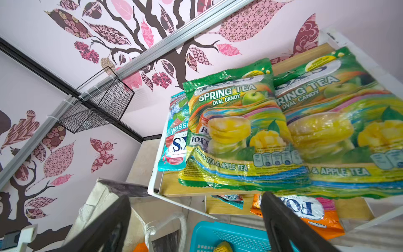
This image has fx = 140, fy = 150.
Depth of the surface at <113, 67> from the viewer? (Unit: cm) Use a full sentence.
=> The range from the camera to the surface at <113, 67> is 57.2cm.
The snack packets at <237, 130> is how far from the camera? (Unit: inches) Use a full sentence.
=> From the viewpoint of this photo, the snack packets at <237, 130> is 6.2in away.
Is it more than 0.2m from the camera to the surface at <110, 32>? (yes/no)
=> Yes.
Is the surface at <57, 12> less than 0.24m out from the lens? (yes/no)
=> No.
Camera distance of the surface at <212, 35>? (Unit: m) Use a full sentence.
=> The camera is separated from the surface at <212, 35> by 0.414m.
